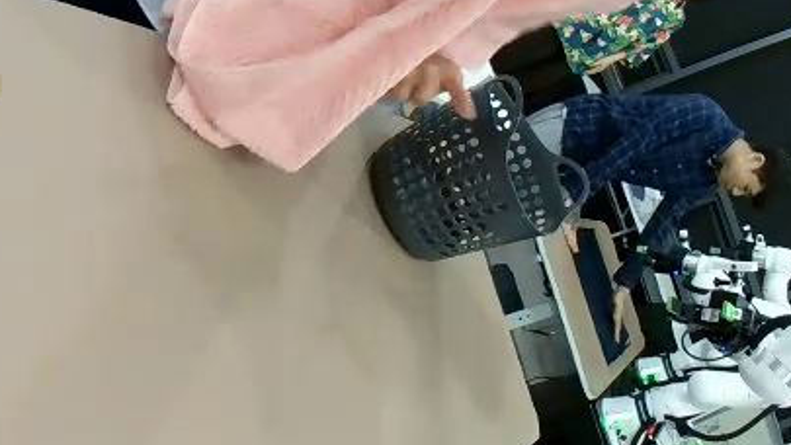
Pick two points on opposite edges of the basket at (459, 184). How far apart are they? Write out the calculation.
Physical size ≈ 19.9 cm
Opposite edges: (445, 108), (504, 242)
Size in pixels = sqrt((504 - 445)^2 + (242 - 108)^2) = 146 px
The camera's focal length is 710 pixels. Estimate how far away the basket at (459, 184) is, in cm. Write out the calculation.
Depth = focal length * physical size / size in pixels = 710 * 19.9 / 146 = 96.8 cm
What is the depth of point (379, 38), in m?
0.623
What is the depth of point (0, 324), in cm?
40.7
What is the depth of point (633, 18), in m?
3.066
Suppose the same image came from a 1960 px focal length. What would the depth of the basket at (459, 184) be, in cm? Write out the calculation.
Depth = focal length * physical size / size in pixels = 1960 * 19.9 / 146 = 267.2 cm
